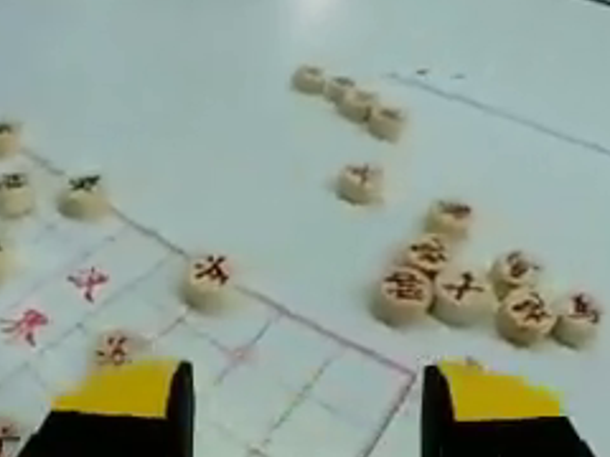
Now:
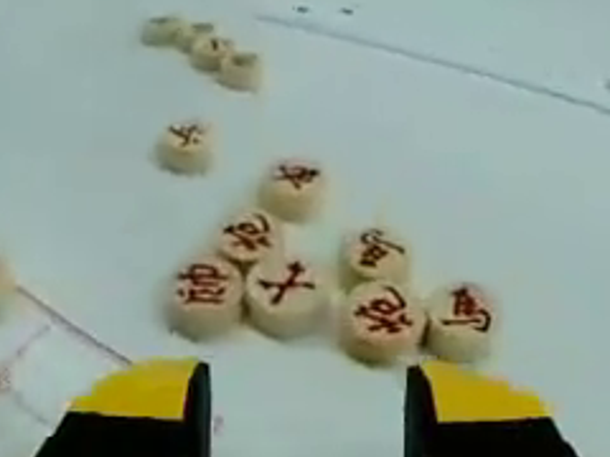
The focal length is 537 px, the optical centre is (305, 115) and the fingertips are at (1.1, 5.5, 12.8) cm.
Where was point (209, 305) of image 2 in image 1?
[413, 301]
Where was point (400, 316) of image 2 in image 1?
[542, 311]
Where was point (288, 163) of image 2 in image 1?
[446, 201]
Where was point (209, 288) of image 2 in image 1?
[411, 288]
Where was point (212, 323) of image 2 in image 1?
[410, 314]
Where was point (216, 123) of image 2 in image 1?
[384, 167]
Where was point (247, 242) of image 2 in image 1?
[430, 257]
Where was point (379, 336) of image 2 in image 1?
[531, 324]
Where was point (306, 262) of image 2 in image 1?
[474, 273]
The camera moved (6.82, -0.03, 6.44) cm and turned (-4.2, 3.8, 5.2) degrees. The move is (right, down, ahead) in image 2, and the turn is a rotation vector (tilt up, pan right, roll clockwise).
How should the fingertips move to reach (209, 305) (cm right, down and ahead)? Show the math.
Match in image 1: (413, 301)
Lens distortion: too large to triangulate
Depth by eye ≈ 15.9 cm
Right of the camera ≈ -3.0 cm
Down from the camera ≈ 6.0 cm
Offset = (right, down, depth) - fingertips = (-3.0, 6.0, 15.9) - (1.1, 5.5, 12.8) = (-4.1, 0.5, 3.1) cm
Would closing now pinch that exact spot? no
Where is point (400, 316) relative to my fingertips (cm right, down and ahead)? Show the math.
Match in image 1: (542, 311)
Lens distortion: too large to triangulate
Depth by eye ≈ 15.8 cm
Right of the camera ≈ 3.0 cm
Down from the camera ≈ 6.3 cm
Offset = (right, down, depth) - fingertips = (3.0, 6.3, 15.8) - (1.1, 5.5, 12.8) = (1.9, 0.8, 3.0) cm
Would closing now pinch that exact spot? no
